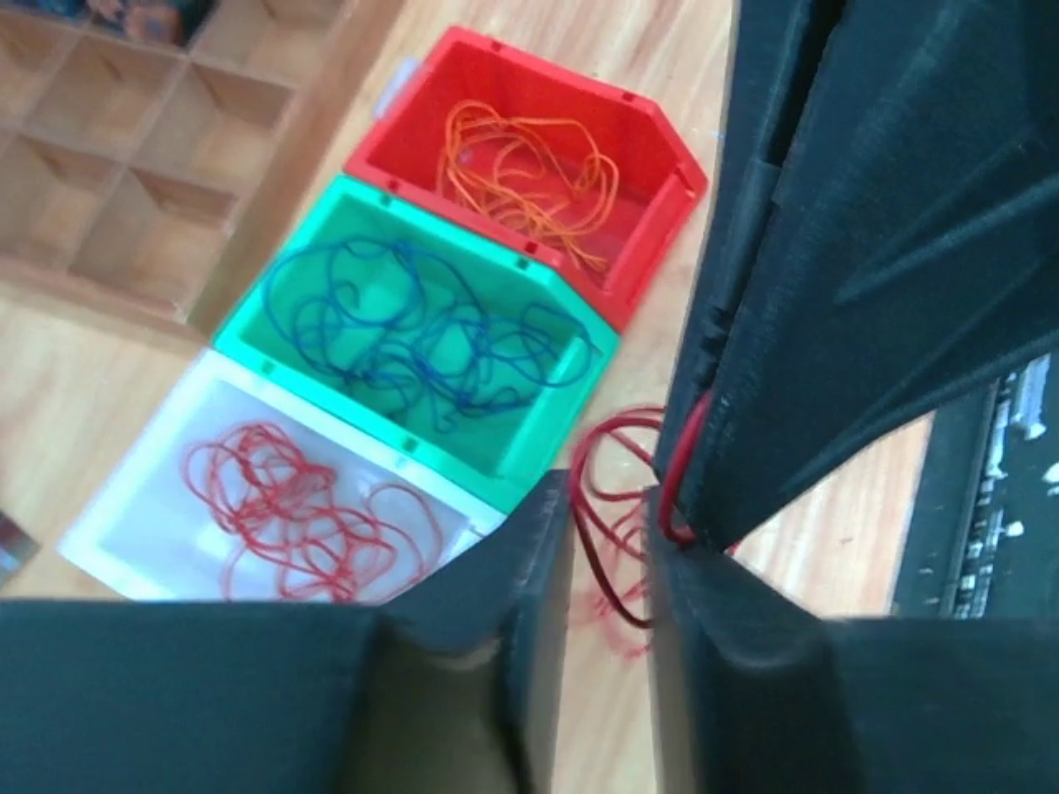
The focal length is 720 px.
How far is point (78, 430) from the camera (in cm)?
44.3
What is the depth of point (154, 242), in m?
0.477
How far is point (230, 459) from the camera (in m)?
0.402
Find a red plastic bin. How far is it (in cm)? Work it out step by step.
Location: (477, 70)
Opposite edges: (407, 84), (673, 239)
Apparent size = sqrt((673 - 407)^2 + (239 - 84)^2) = 308 px
Actual size: about 18.1 cm
Depth = focal length * actual size / apparent size = 720 * 18.1 / 308 = 42.3 cm
